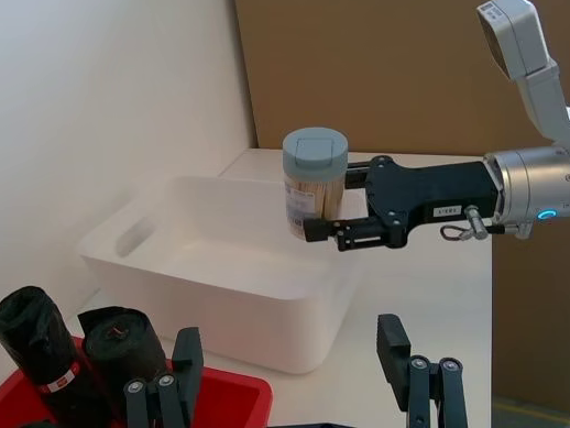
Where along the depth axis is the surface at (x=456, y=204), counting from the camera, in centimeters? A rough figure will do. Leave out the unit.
33
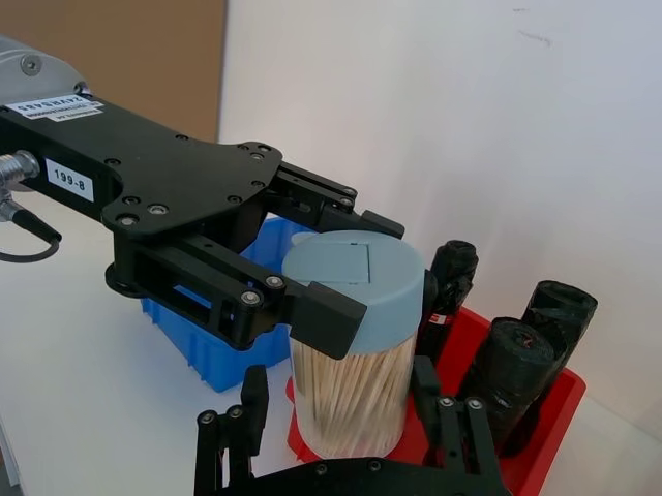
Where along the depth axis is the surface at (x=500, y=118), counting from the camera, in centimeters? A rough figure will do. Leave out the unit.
48
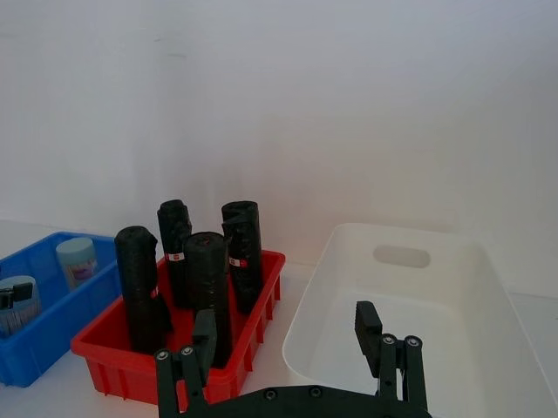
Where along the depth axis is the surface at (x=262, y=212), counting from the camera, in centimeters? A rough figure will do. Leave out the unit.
60
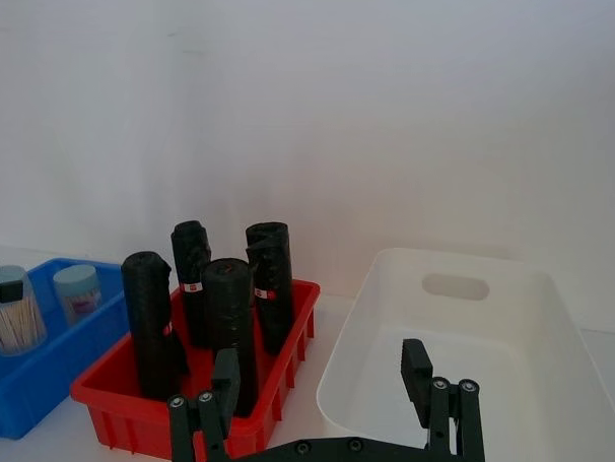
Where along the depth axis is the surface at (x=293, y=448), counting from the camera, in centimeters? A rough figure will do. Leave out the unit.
11
